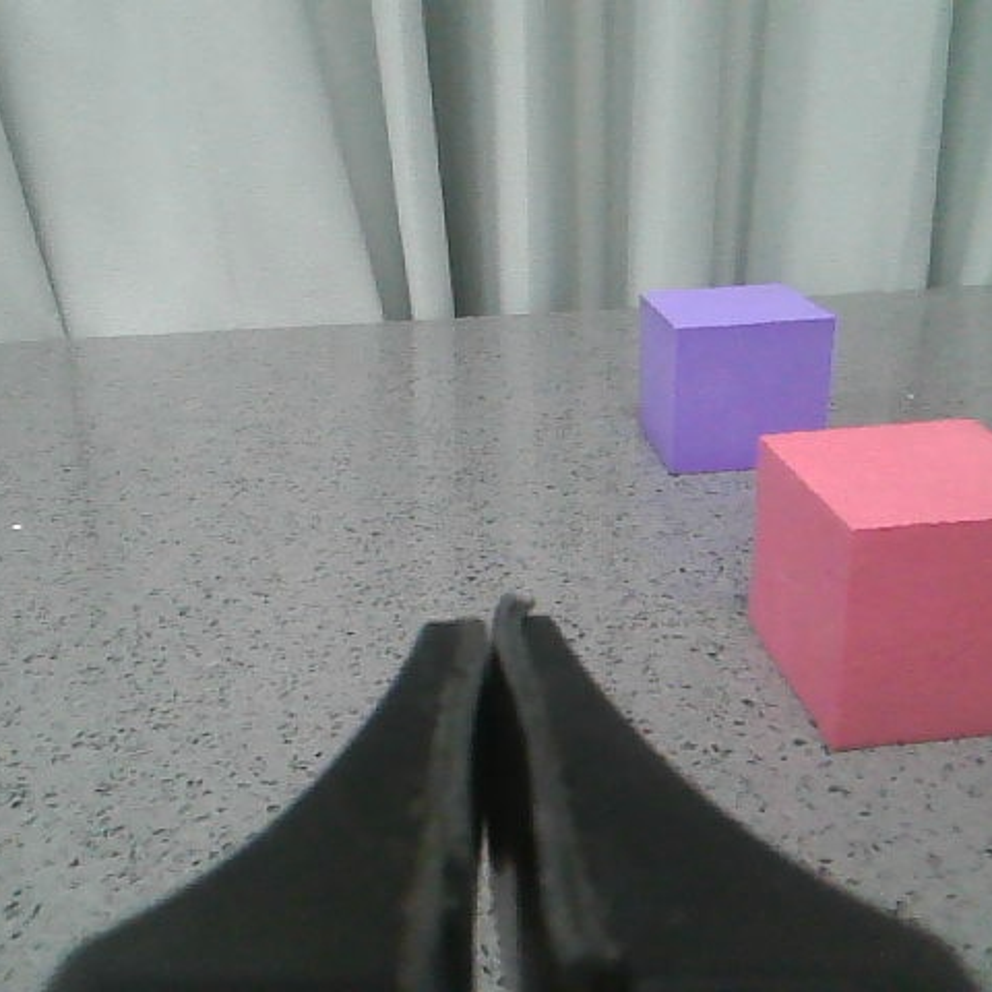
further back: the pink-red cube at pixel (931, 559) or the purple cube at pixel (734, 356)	the purple cube
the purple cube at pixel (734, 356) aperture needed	3.0 in
